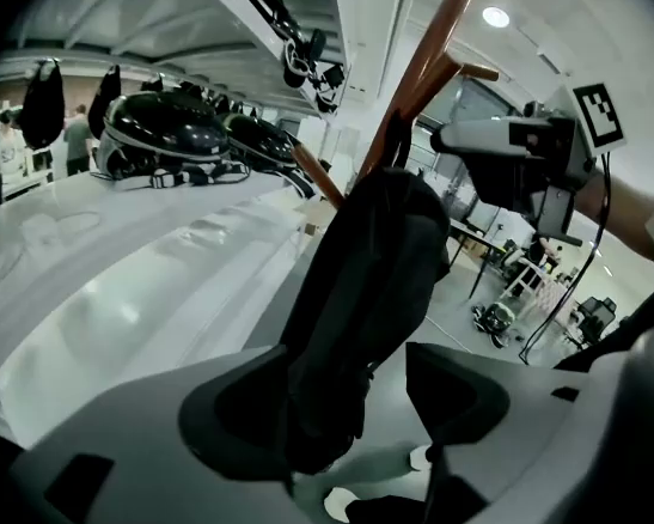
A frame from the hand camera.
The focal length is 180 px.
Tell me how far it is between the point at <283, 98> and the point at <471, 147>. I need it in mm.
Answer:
~1207 mm
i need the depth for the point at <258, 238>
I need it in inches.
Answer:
~41.8 in
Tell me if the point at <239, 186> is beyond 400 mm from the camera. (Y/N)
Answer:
Y
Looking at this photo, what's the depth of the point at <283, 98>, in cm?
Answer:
~85.1 cm
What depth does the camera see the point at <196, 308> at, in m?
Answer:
~0.580 m
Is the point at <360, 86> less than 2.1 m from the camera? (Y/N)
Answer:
N
